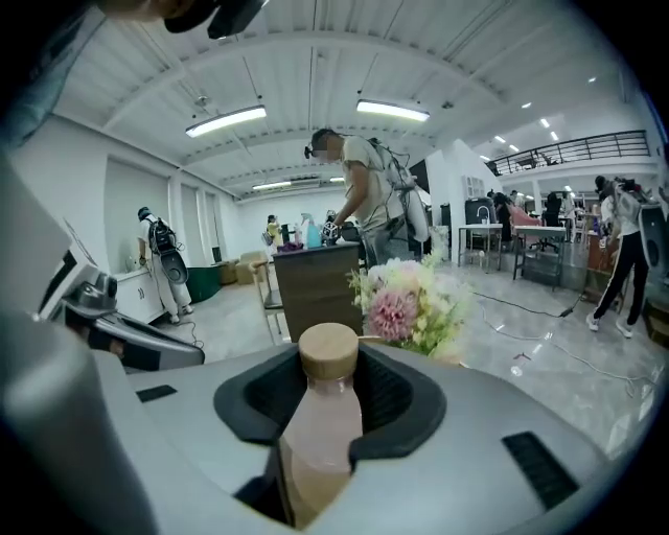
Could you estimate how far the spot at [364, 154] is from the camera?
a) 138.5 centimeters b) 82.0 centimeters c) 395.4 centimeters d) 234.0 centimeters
b
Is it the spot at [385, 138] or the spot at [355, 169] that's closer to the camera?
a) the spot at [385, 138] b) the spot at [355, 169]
b
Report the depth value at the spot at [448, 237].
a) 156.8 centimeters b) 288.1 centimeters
b
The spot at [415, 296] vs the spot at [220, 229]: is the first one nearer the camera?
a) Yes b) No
a
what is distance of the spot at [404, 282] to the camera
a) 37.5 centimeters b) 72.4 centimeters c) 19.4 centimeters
c
